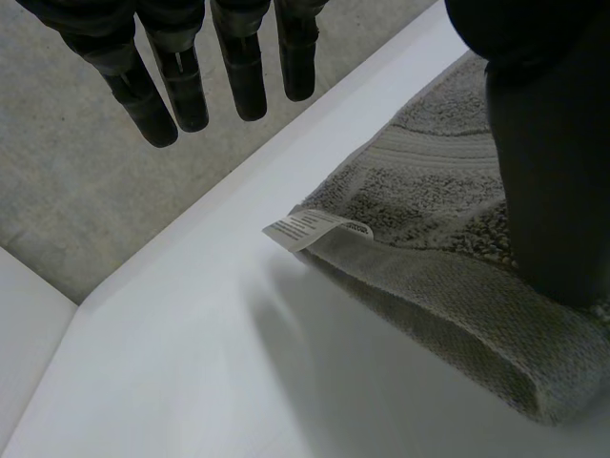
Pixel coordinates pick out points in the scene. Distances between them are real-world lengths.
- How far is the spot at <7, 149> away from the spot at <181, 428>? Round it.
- 56 centimetres
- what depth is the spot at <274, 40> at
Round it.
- 62 centimetres
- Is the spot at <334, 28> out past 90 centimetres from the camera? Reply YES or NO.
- NO
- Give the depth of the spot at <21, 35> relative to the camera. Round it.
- 51 centimetres
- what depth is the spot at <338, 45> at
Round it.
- 65 centimetres
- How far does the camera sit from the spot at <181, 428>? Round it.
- 18 centimetres
